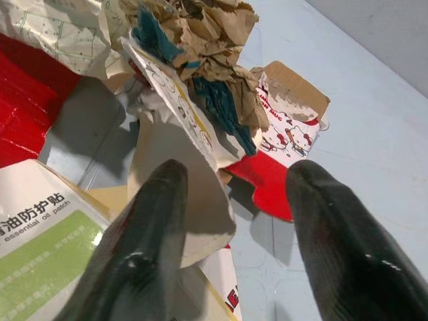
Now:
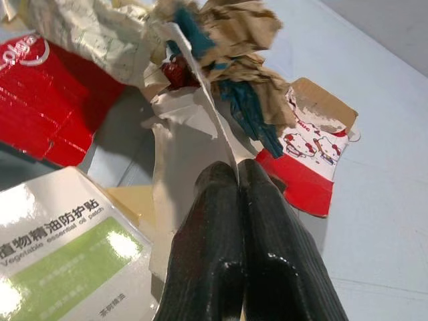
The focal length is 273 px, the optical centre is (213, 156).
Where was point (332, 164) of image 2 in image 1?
[303, 155]
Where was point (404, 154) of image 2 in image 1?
[371, 140]
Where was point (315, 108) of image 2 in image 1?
[288, 95]
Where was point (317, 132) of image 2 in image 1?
[290, 121]
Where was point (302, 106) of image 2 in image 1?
[275, 94]
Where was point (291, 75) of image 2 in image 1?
[262, 61]
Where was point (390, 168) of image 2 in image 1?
[359, 154]
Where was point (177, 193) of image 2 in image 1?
hidden
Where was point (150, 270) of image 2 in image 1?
hidden
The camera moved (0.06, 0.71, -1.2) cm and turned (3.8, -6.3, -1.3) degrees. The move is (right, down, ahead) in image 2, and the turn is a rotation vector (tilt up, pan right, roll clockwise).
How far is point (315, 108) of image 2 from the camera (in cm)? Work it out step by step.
In image 1: (288, 95)
Lens distortion: small
With the camera's turn undone = (288, 95) rotated by (-3.8, 6.3, 1.3) degrees = (321, 114)
Disparity in x = 321 - 315 = 6 px, too small to triangulate
Depth ≈ 24.4 cm
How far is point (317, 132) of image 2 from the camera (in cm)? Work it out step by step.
In image 1: (290, 121)
Lens distortion: small
With the camera's turn undone = (290, 121) rotated by (-3.8, 6.3, 1.3) degrees = (324, 140)
Disparity in y = 140 - 132 = 8 px, too small to triangulate
Depth ≈ 22.2 cm
